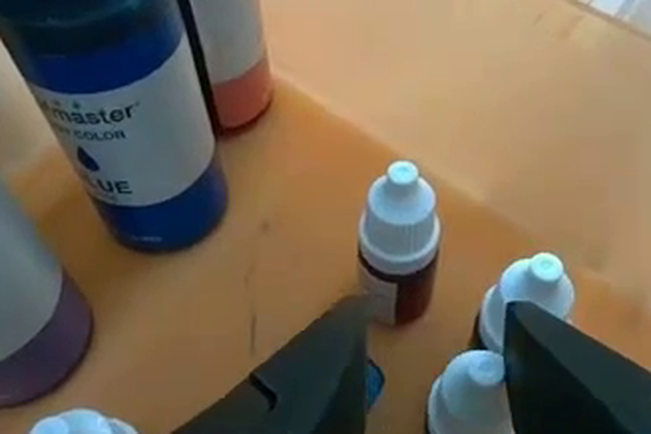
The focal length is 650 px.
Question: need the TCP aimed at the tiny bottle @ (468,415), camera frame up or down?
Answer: Shift down, then it points at the tiny bottle @ (468,415).

